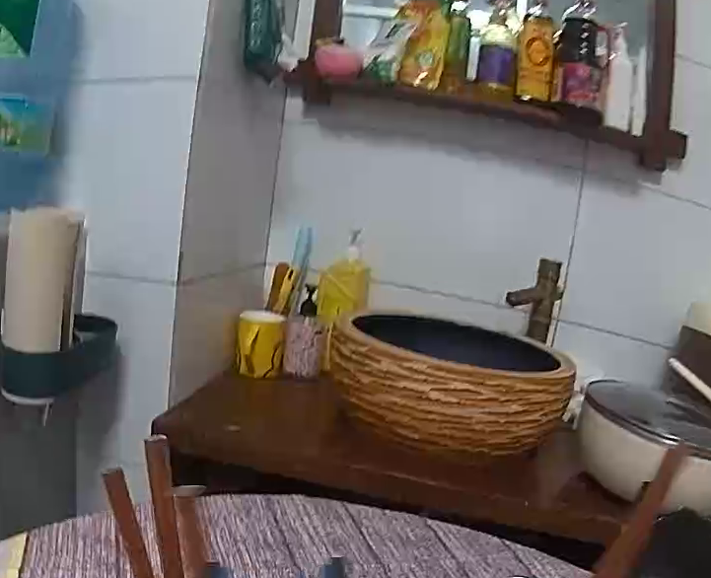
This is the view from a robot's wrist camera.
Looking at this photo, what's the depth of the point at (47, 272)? 63.7 cm
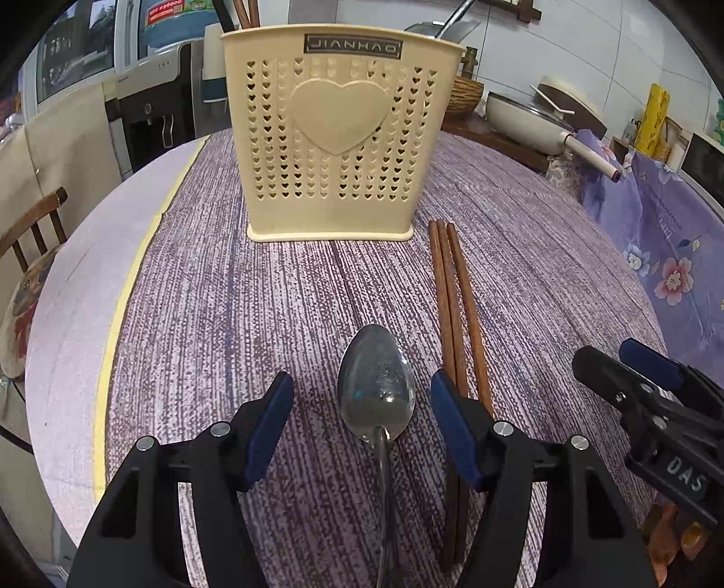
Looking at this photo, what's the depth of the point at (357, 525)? 9.0 cm
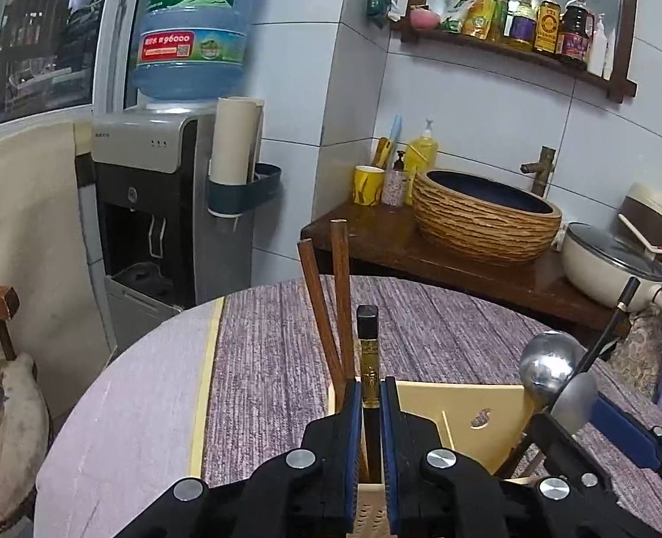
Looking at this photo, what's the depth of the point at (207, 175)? 69.2 cm
